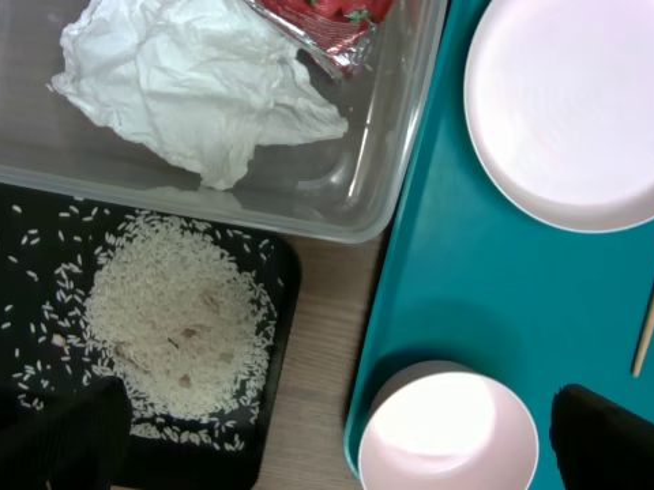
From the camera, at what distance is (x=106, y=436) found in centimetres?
8.8

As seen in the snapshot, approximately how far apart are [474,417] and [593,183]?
18.9 cm

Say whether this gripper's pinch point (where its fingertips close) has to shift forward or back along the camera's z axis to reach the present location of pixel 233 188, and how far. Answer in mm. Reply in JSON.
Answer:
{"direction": "forward", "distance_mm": 196}

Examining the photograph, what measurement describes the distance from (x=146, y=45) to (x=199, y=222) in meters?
0.112

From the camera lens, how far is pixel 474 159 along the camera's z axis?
0.996ft

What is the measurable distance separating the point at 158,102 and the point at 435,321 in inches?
9.18

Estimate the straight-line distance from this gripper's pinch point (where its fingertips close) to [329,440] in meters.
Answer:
0.267

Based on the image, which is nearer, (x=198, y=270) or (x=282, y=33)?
(x=282, y=33)

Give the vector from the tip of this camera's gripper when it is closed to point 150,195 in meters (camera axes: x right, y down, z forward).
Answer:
(-0.088, -0.058, 0.123)

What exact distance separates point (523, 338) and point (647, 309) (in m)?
0.097

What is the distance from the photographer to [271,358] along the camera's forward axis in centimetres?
32.2

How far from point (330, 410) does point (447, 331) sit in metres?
0.106

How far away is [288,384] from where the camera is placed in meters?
0.328

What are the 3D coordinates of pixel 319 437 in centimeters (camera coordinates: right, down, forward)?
(-0.5, 14.7, 33.5)

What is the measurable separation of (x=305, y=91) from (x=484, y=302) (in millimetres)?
193

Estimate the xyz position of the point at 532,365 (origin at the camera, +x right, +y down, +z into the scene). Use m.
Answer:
(0.155, 0.091, 0.327)

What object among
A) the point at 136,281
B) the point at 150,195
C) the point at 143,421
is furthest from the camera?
the point at 143,421

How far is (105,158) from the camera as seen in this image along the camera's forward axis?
296mm

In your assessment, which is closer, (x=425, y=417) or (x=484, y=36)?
(x=484, y=36)

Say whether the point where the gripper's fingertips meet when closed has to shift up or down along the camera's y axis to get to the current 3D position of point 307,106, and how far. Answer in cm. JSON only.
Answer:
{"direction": "up", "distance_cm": 11.8}

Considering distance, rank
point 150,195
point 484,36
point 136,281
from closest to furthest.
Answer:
point 150,195 → point 484,36 → point 136,281

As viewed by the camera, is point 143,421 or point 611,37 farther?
point 143,421

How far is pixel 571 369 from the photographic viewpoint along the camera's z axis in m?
0.329

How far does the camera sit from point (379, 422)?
12.35 inches

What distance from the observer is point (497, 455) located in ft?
1.023

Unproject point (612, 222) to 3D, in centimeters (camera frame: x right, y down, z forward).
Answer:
(19.8, -1.6, 29.8)

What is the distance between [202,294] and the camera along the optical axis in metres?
0.311
